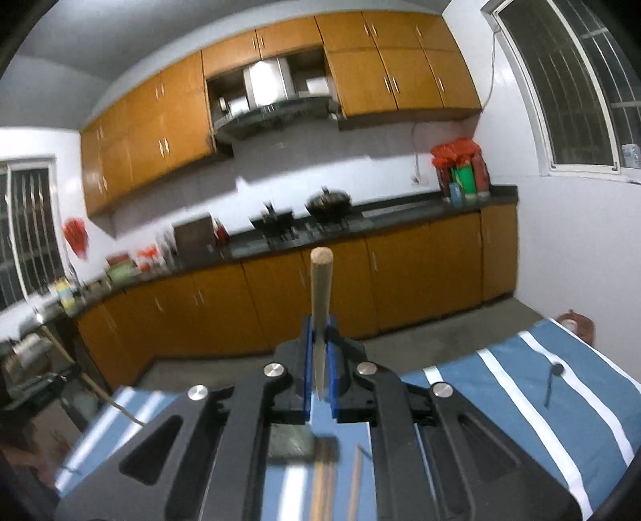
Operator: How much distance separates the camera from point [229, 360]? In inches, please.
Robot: ~64.2in.
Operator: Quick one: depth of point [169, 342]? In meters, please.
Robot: ~1.584m.
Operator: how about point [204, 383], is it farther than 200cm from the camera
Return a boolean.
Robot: False
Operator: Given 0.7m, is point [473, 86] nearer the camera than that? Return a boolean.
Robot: False
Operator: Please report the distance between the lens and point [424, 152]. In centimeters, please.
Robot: ~169.9cm.
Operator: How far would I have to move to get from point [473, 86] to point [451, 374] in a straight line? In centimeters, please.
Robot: ~194.6cm.
